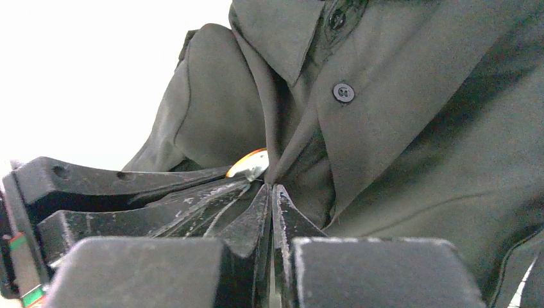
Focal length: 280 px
(1) Estimate depth: the brooch at (x=249, y=164). I need it in centimetres. Return JSON.
Solution: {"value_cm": 19.6}
(2) camera to the shirt at (x=398, y=128) distance pls
I need it in centimetres. Return JSON.
Solution: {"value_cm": 16.1}
(3) If I'm looking through this camera, how far away is point (x=463, y=155), in centimetres? Return JSON.
Solution: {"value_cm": 17.7}
(4) What distance is point (x=435, y=208) from the camera at, in centimetres? Return JSON.
Solution: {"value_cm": 18.7}
(5) Quick one: depth of point (x=442, y=76), in centimetres? Return JSON.
Solution: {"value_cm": 15.6}
